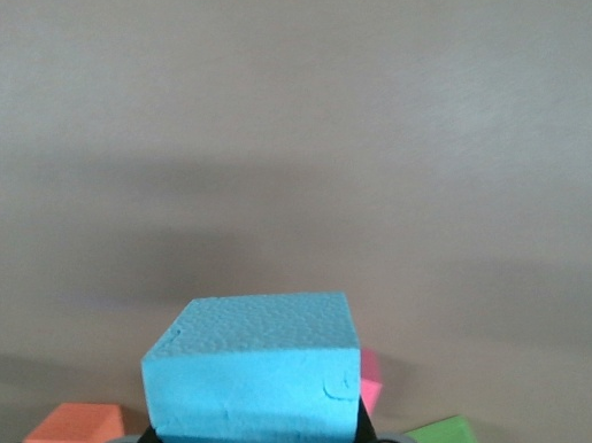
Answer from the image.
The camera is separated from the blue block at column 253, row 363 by 11.0 centimetres.
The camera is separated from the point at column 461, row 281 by 37.3 centimetres.
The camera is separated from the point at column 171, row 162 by 38.0 centimetres.
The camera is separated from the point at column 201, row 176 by 38.0 centimetres.
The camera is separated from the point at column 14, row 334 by 42.4 centimetres.
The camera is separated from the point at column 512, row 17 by 33.6 centimetres.
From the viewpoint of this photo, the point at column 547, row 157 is 35.0 centimetres away.
